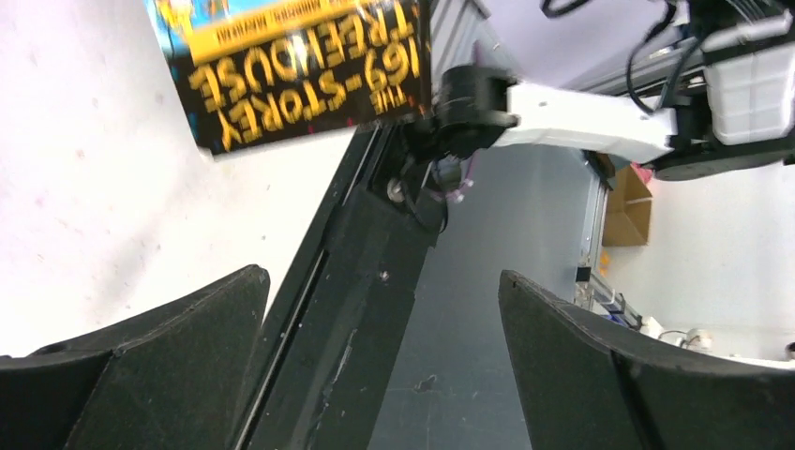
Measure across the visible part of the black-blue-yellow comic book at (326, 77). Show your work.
True span ≈ 12.7 cm
Endpoints: (172, 77), (429, 77)
Span in pixels = 429 − 172 = 257 px
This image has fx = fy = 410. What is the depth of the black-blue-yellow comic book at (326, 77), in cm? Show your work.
Distance from the camera = focal length × true span ÷ span in pixels = 410 × 12.7 ÷ 257 = 20.3 cm
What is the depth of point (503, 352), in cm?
61.2
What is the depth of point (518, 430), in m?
0.615
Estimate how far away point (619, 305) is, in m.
0.821
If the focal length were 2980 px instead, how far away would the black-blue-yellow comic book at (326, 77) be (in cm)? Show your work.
Distance from the camera = focal length × true span ÷ span in pixels = 2980 × 12.7 ÷ 257 = 147.3 cm
